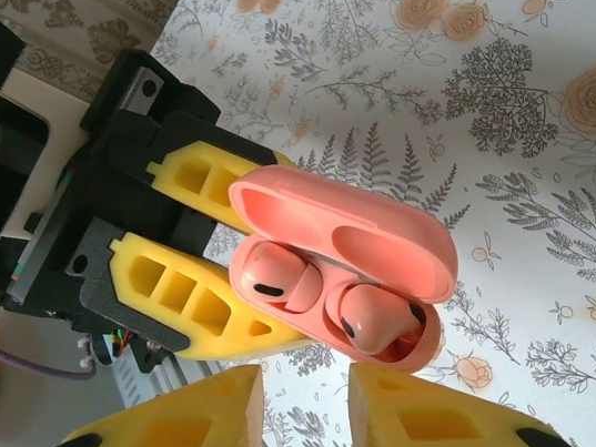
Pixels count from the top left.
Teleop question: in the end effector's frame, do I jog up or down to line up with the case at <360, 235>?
up
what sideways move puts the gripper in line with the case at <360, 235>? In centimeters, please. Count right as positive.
1.2
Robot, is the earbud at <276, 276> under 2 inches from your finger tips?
Yes.
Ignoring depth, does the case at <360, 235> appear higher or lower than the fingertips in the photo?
Higher.
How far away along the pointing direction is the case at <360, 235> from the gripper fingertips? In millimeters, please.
18
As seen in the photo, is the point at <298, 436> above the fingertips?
No.
